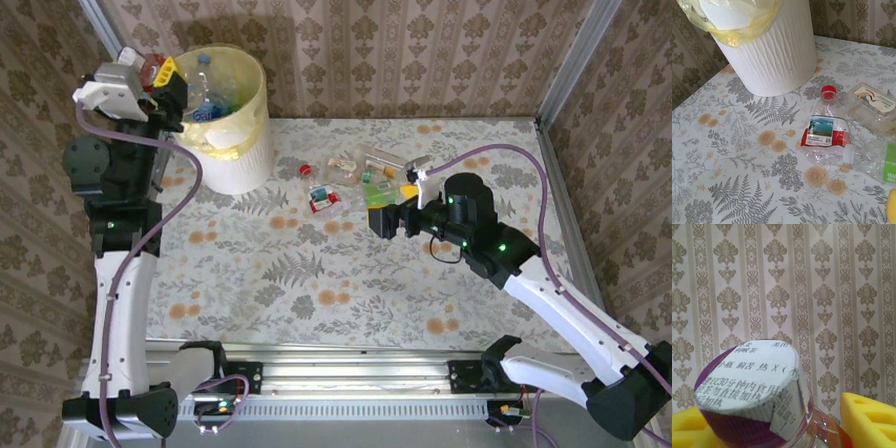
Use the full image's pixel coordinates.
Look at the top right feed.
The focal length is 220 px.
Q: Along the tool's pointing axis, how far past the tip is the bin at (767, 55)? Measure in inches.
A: About 16.5in
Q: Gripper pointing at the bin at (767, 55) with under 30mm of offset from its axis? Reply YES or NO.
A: YES
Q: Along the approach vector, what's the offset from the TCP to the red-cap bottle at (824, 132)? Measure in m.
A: About 0.294m
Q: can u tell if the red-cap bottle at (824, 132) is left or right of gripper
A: Right
